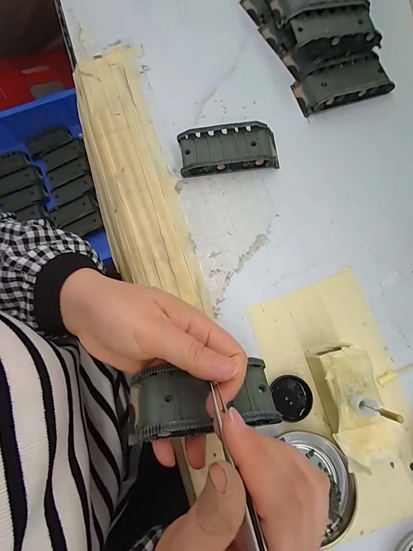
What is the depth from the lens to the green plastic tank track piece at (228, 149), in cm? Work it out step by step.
Opposite edges: (181, 153), (275, 143)
True size parallel to the image plane ≈ 9.4 cm
Size in pixels = √((275 − 181)² + (153 − 143)²) = 95 px
Focal length ≈ 280 px
Depth = focal length × true size ÷ size in pixels = 280 × 9.4 ÷ 95 = 27.7 cm
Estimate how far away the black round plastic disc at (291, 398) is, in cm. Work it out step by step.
Opposite edges: (291, 375), (291, 422)
True size parallel to the image plane ≈ 4.0 cm
Size in pixels = 422 − 375 = 47 px
Depth = focal length × true size ÷ size in pixels = 280 × 4.0 ÷ 47 = 23.8 cm
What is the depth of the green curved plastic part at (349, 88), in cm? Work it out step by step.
Opposite edges: (296, 99), (384, 71)
True size parallel to the image plane ≈ 9.8 cm
Size in pixels = √((384 − 296)² + (99 − 71)²) = 92 px
Depth = focal length × true size ÷ size in pixels = 280 × 9.8 ÷ 92 = 29.8 cm
